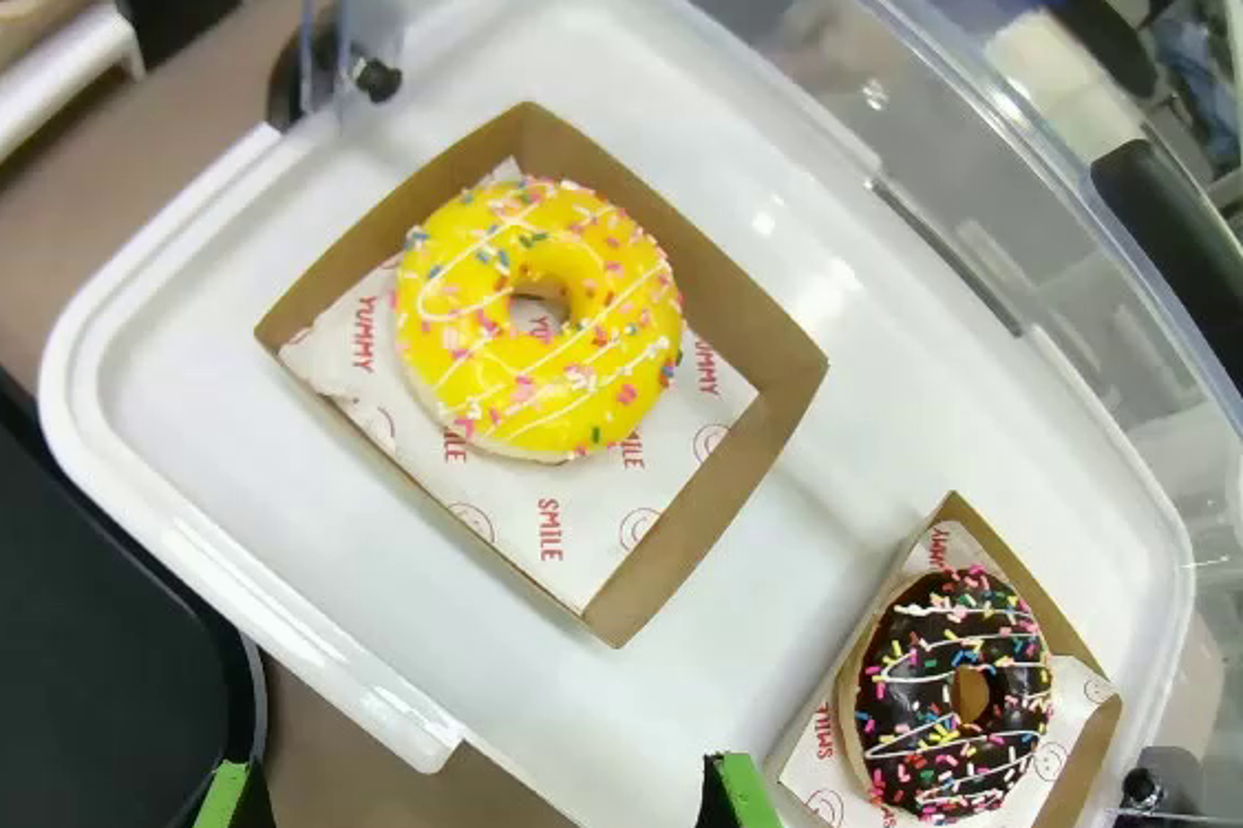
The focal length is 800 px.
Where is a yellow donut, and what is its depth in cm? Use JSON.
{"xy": [559, 396], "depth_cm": 23.3}
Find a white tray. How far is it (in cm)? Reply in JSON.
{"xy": [175, 420], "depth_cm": 23.7}
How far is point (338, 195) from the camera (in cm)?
26.3
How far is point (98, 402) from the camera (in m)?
0.217
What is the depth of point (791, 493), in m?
0.286
